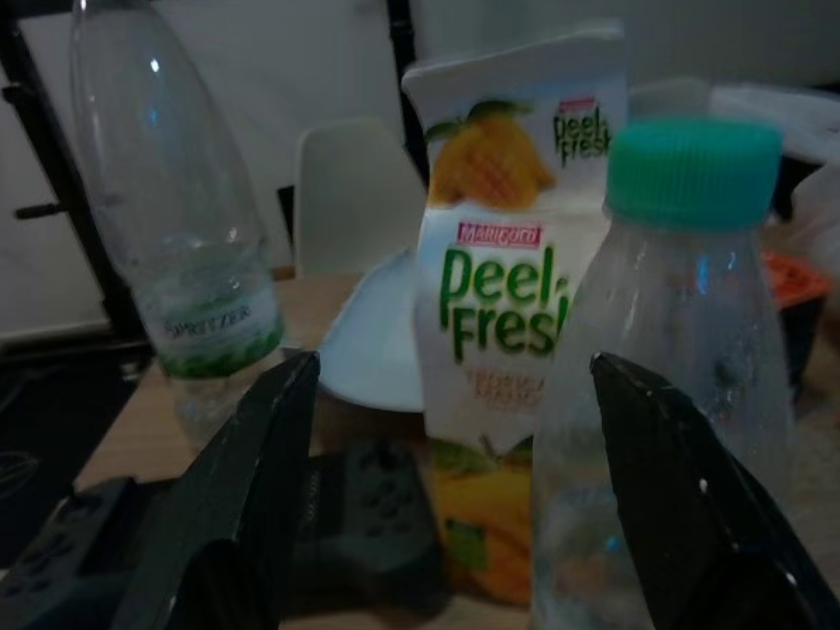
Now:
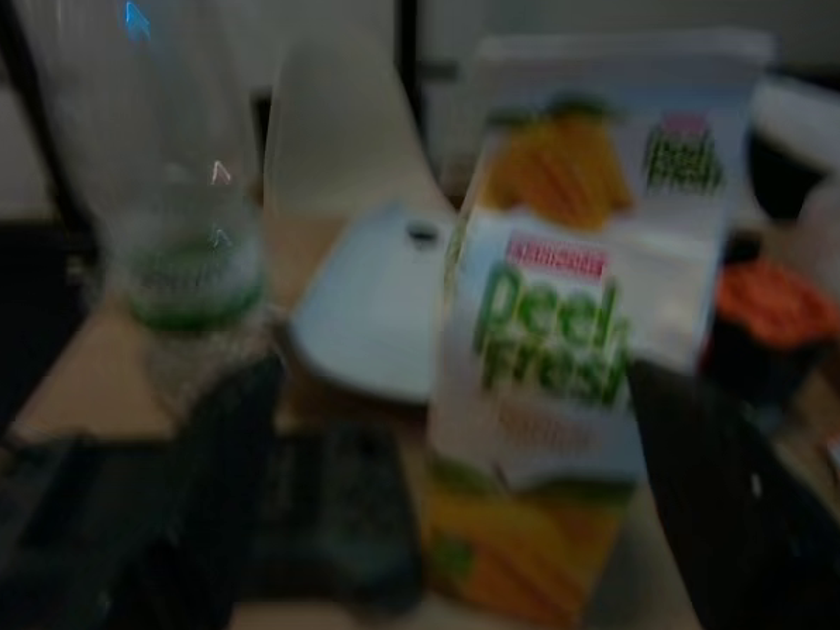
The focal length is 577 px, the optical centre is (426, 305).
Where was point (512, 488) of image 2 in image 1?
[499, 455]
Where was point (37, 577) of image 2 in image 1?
[94, 599]
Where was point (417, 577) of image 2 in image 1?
[441, 573]
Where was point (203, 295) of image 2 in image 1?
[227, 339]
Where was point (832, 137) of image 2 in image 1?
[794, 126]
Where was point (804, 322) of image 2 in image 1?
[790, 292]
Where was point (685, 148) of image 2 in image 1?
[584, 122]
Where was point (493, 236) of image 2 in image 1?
[445, 227]
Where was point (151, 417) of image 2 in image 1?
[192, 463]
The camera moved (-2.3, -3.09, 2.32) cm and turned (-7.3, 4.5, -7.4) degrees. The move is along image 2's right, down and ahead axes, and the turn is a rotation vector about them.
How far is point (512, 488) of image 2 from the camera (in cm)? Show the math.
Match in image 1: (499, 455)
Lens distortion: small
Corrected for the turn = (499, 455) rotated by (7.3, -4.5, 7.4) degrees = (438, 383)
Parallax in y = 383 − 488 = -105 px
Pixels from centre = 383 − 305 = 78 px
Depth = (focal length × move down − pixels from centre × move ahead) / parallax = (577 × (-3.09) − 78 × 2.32) / (-105) = (-1782.93 − 180.96) / (-105) = -1963.89 / (-105) = 18.7 cm
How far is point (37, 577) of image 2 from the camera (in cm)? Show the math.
Match in image 1: (94, 599)
Lens distortion: small
Corrected for the turn = (94, 599) rotated by (7.3, -4.5, 7.4) degrees = (19, 477)
Parallax in y = 477 − 577 = -100 px
Pixels from centre = 477 − 305 = 172 px
Depth = (focal length × move down − pixels from centre × move ahead) / parallax = (577 × (-3.09) − 172 × 2.32) / (-100) = (-1782.93 − 399.04) / (-100) = -2181.97 / (-100) = 21.8 cm
